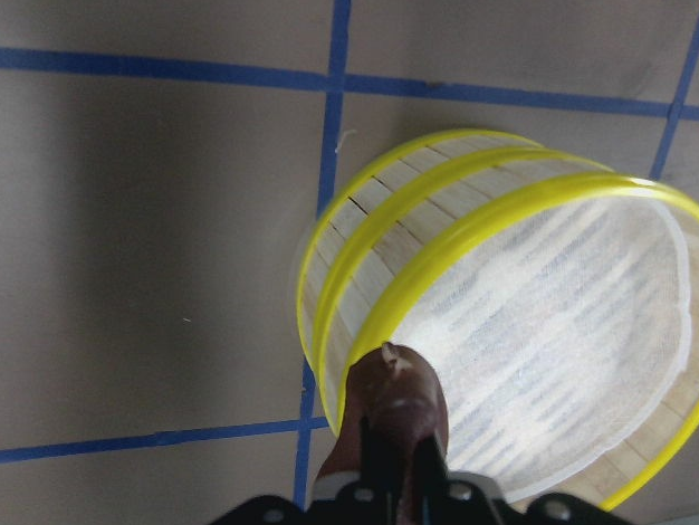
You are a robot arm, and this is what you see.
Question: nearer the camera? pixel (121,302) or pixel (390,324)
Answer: Pixel (390,324)

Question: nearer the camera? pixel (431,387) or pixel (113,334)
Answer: Pixel (431,387)

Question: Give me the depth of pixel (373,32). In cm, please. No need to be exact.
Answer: 29 centimetres

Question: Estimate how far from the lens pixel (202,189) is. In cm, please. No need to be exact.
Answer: 30 centimetres

